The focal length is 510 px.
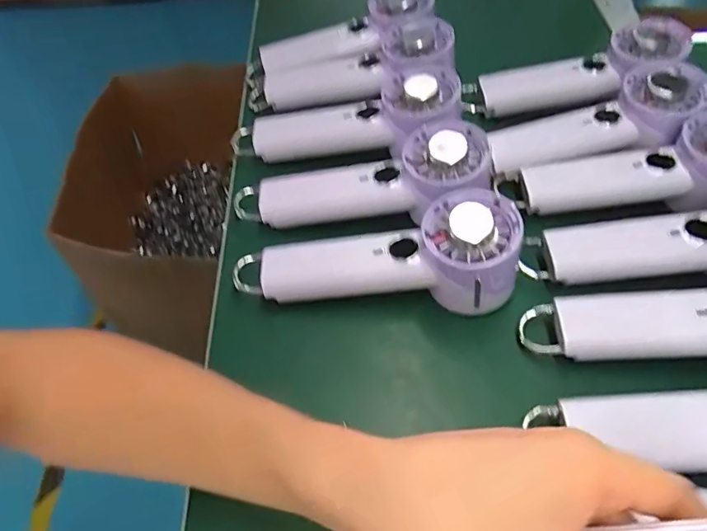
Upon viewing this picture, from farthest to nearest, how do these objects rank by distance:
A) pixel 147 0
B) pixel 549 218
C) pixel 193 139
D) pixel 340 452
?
1. pixel 147 0
2. pixel 193 139
3. pixel 549 218
4. pixel 340 452

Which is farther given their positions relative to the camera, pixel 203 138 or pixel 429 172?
pixel 203 138

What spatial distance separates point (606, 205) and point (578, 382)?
0.145 m

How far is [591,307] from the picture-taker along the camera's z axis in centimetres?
32.8

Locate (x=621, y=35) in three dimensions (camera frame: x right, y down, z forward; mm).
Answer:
(236, -202, 447)

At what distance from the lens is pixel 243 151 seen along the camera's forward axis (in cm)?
44.1

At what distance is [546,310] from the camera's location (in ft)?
1.125

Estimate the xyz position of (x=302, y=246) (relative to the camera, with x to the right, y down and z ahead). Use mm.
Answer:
(-36, -13, 360)

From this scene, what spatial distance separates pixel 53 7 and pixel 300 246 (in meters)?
1.814

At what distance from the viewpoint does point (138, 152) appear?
3.733 ft

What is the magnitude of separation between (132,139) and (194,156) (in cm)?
13.3

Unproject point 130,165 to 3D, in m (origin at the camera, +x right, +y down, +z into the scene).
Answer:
(-0.513, -0.230, 1.167)

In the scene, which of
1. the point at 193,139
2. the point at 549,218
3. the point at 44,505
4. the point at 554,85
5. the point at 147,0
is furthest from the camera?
the point at 147,0

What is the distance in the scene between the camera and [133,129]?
1.070 m

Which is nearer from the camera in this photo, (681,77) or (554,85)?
(681,77)

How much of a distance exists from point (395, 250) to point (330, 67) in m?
0.220

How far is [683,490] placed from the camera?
18.5 cm

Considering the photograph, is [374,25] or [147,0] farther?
[147,0]

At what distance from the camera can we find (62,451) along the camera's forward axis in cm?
27.5

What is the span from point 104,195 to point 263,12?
0.752 metres

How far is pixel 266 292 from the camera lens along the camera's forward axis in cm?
35.1

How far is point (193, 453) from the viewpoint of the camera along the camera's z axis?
0.814 feet

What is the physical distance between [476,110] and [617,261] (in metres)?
0.197
